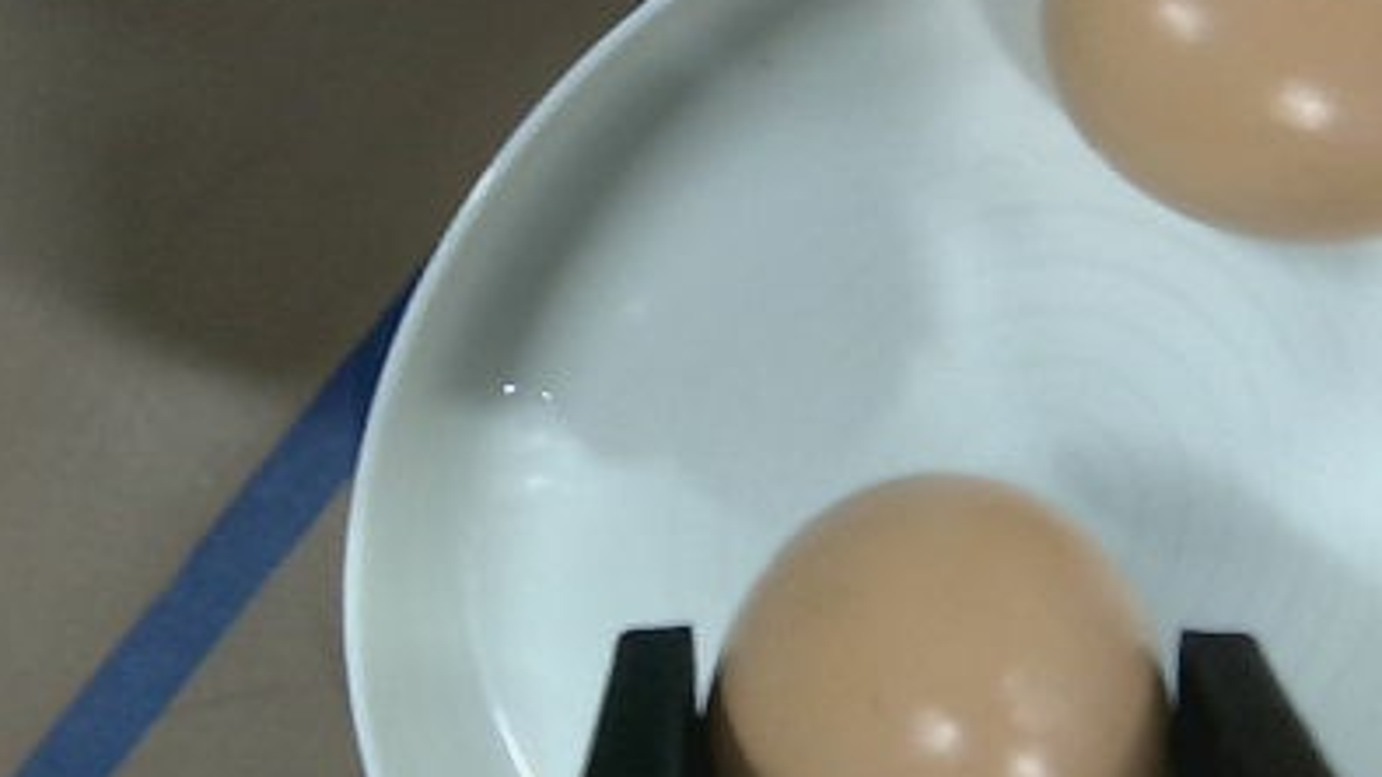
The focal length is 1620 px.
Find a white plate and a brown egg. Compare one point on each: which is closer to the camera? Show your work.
White plate: at (697, 341), depth ≈ 20.6 cm
Brown egg: at (942, 743), depth ≈ 12.4 cm
Comparison: 12.4 < 20.6
Closer: brown egg
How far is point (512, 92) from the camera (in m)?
0.201
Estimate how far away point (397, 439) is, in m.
0.193
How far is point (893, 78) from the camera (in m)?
0.206
